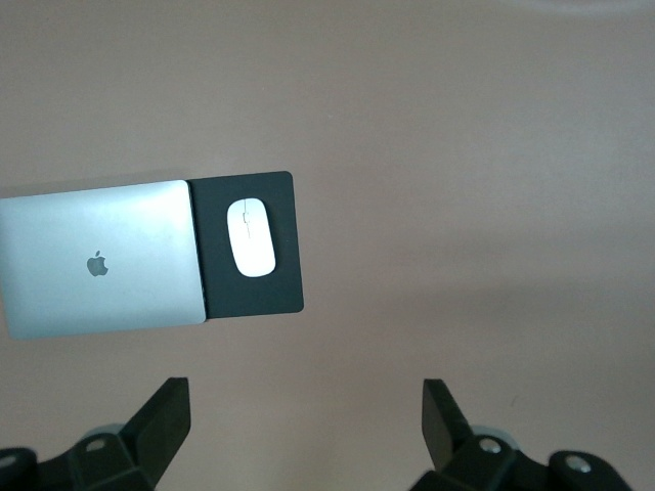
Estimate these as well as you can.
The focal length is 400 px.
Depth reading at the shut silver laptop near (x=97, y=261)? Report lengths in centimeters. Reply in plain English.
57.9 cm from the camera.
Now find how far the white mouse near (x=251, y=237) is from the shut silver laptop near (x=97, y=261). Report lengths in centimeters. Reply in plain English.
The distance is about 23.1 cm.
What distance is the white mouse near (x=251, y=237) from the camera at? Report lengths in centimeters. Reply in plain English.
It's about 56.9 cm away.
